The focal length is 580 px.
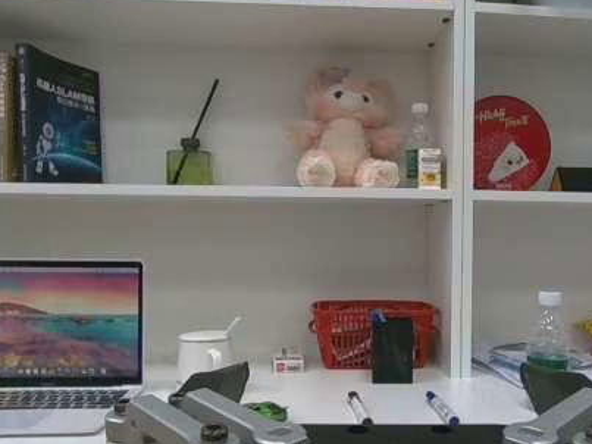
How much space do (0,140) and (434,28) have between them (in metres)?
0.819

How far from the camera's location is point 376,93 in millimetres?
1183

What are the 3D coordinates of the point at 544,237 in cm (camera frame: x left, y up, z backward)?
(-55.0, -3.4, -122.0)

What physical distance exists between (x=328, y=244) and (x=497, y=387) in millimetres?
468

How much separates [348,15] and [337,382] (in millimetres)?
658

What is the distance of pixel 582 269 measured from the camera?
1.216 metres

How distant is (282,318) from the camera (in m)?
1.234

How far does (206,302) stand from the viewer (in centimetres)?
124.1

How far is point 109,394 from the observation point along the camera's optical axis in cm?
88.5

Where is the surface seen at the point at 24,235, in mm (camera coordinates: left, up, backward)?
(564, -31, -1257)

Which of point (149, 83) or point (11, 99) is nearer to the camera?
point (11, 99)

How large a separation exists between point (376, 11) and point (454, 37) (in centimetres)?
14.7

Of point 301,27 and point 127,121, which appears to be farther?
point 127,121

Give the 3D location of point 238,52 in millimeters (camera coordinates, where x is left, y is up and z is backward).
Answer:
(119, 360, -1249)

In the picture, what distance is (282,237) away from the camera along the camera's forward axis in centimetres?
123.8

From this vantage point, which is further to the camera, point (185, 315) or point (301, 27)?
point (185, 315)

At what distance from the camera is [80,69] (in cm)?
120.6

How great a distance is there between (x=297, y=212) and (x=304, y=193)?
240mm

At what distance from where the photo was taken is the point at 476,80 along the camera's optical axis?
1.232 meters

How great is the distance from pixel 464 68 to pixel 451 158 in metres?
0.161

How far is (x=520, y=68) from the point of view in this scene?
4.033 ft
